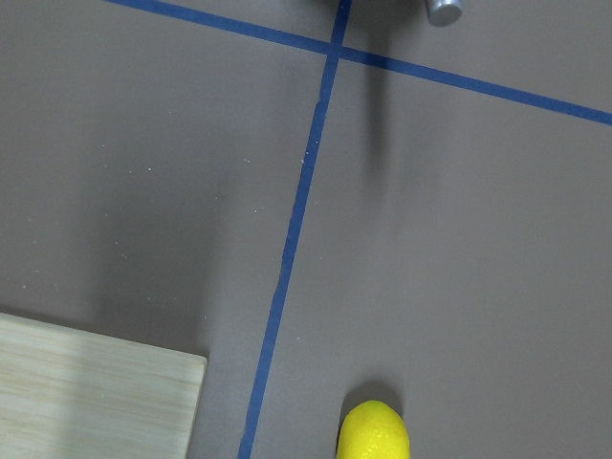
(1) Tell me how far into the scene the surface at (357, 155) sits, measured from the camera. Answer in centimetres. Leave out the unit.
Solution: 36.5
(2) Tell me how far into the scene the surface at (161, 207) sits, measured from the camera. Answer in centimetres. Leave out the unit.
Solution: 35.5
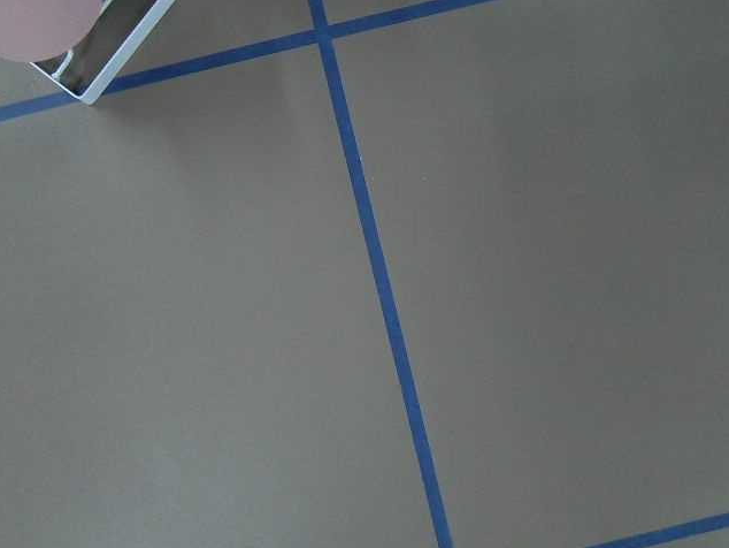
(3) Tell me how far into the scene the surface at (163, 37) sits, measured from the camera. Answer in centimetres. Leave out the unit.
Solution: 37.6
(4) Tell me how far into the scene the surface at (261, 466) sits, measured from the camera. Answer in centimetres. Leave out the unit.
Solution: 37.7
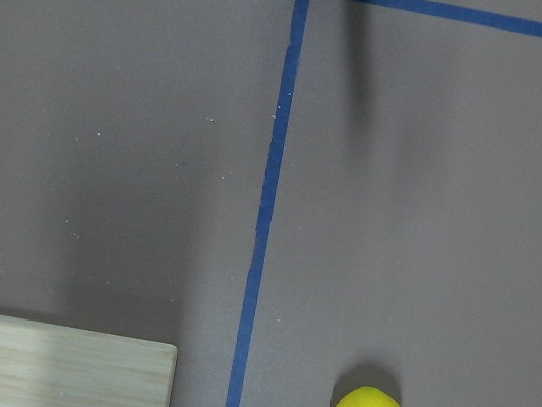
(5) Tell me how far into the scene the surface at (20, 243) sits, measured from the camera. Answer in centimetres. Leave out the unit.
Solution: 33.7
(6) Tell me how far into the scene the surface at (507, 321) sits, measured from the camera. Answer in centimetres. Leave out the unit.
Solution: 33.5
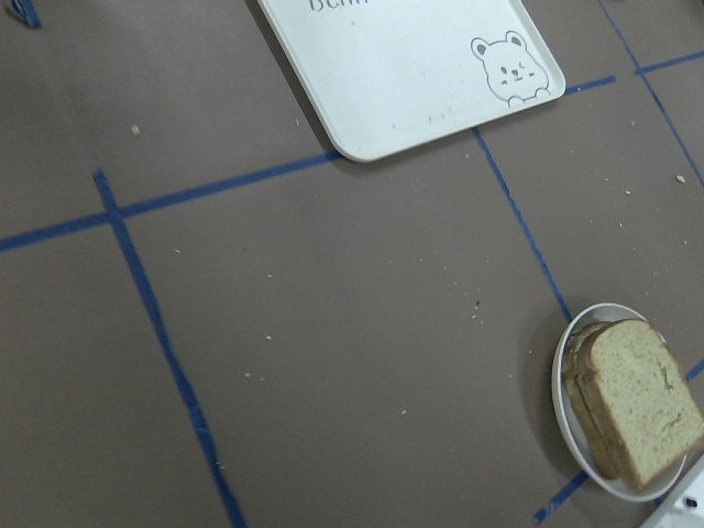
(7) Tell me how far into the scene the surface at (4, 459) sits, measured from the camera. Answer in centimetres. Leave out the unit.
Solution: 32.3
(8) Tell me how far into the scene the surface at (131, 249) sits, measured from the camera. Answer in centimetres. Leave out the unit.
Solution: 39.2
